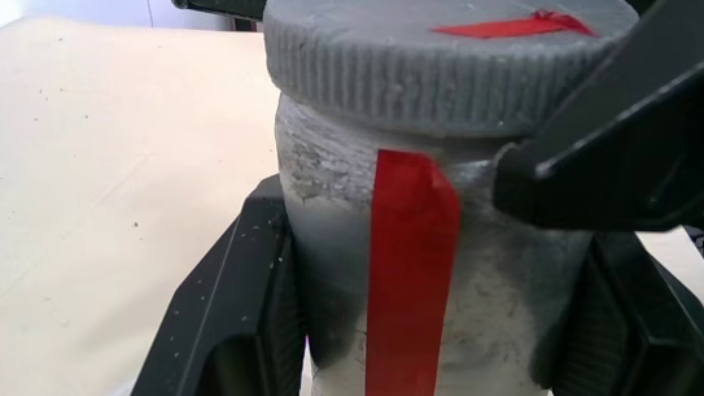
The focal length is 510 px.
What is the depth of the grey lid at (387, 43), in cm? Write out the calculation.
True size ≈ 3.8 cm
Endpoints: (265, 31), (595, 64)
Apparent size = √((595 - 265)² + (64 - 31)²) = 332 px
Distance = focal length × true size / apparent size = 510 × 3.8 / 332 = 5.8 cm
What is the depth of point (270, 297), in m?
0.061
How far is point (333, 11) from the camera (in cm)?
6.1
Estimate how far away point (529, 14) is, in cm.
6.3
